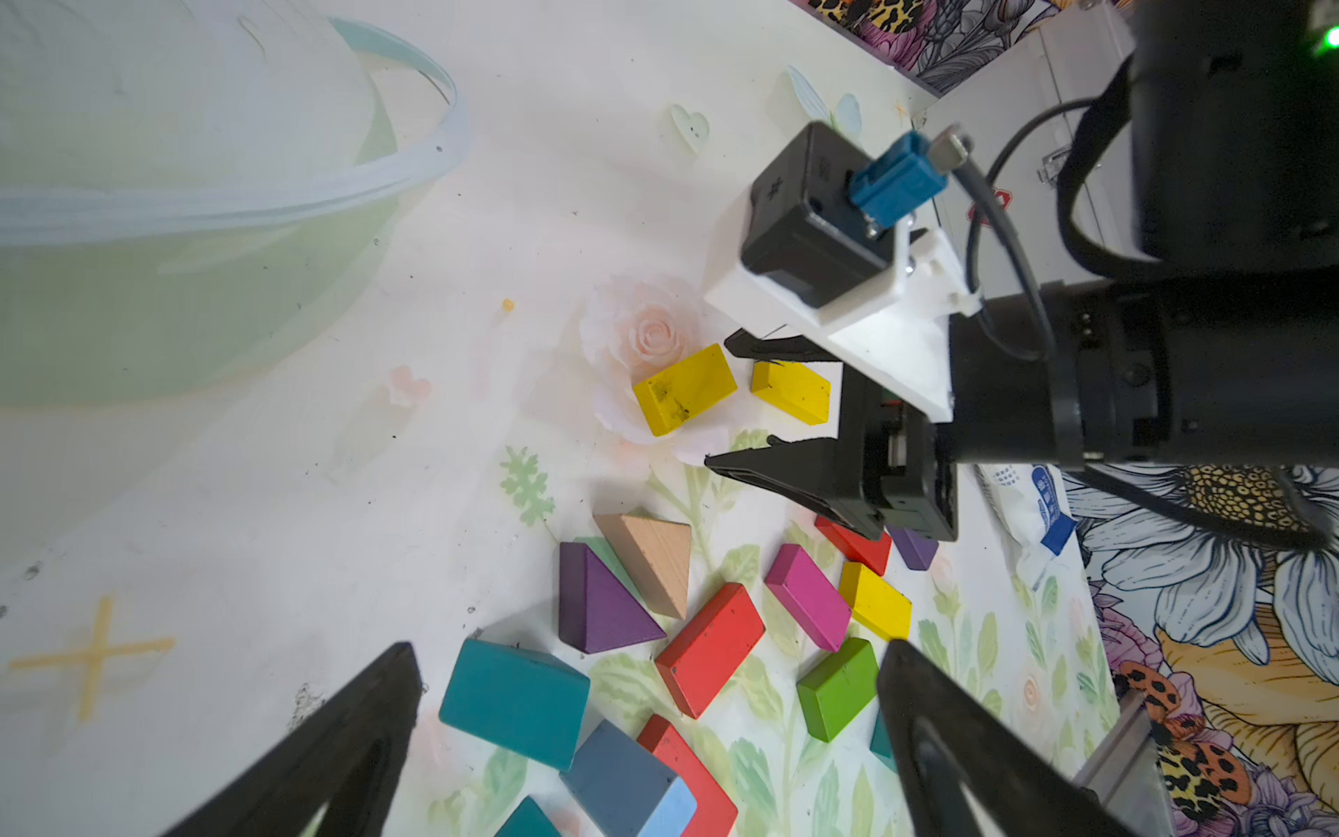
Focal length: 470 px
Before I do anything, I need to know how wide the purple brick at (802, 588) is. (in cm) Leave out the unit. 3
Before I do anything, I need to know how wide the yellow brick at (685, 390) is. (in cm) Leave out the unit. 3
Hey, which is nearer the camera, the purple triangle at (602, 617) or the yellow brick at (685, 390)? purple triangle
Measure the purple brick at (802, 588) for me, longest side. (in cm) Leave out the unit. 7
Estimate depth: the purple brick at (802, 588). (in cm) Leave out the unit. 29
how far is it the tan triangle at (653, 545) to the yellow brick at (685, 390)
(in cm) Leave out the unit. 9
